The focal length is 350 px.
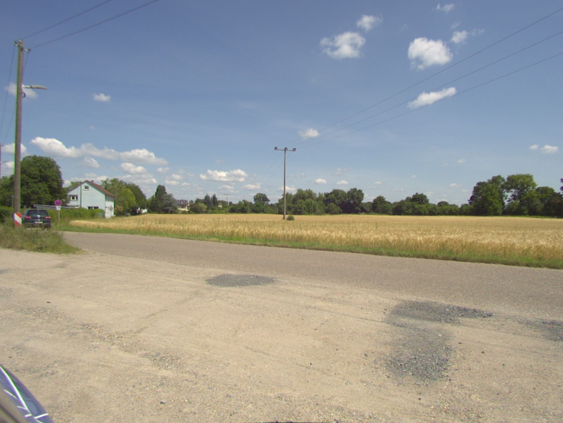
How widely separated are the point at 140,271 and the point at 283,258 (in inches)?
151

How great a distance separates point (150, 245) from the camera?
551 inches

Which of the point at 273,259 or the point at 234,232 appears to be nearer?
the point at 273,259

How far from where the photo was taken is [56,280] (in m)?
7.65

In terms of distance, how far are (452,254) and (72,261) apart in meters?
11.0

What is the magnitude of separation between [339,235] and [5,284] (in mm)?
10725

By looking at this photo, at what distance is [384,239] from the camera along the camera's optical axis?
12.7 meters

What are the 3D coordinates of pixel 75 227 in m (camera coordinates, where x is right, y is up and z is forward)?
(-18.21, -1.33, 31.65)

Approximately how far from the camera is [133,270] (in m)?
8.89

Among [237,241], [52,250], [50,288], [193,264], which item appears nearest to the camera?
[50,288]

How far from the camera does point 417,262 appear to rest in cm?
931

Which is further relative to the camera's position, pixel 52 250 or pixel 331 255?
pixel 52 250

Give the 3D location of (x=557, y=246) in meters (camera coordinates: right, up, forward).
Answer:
(7.83, -0.95, 9.73)

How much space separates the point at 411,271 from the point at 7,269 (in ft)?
32.8

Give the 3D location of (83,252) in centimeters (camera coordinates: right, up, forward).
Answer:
(-681, -138, 1228)

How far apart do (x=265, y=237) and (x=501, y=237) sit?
30.9 feet

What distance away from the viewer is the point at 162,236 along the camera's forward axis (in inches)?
757

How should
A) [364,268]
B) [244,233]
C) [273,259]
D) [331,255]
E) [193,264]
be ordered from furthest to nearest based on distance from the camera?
[244,233] > [331,255] > [273,259] > [193,264] > [364,268]

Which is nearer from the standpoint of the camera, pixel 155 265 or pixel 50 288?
pixel 50 288

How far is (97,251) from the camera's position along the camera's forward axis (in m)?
12.7

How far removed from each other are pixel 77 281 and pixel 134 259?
3075 millimetres

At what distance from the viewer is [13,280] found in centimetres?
755

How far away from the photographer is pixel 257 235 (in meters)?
16.6
